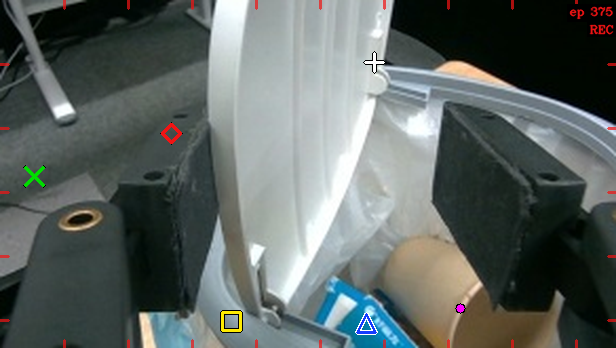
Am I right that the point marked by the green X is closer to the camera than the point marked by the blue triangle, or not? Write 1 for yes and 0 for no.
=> 0
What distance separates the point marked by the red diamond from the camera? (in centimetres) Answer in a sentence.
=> The point marked by the red diamond sits about 9.4 centimetres away.
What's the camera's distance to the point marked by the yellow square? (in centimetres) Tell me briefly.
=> 14.4 centimetres, roughly.
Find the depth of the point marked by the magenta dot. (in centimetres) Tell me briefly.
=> Looks like 24.2 centimetres.
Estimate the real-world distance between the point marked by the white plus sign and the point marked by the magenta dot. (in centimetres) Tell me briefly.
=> Around 13.6 centimetres.
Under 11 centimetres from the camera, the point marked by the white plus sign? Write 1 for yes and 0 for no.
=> 0
